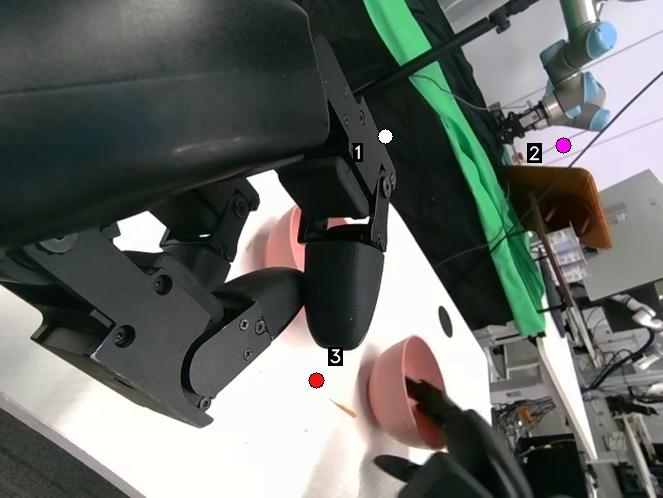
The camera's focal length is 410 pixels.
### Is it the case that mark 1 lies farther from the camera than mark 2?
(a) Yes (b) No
(b)

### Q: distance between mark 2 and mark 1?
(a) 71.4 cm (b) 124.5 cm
(b)

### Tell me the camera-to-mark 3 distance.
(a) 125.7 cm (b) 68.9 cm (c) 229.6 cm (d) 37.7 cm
(d)

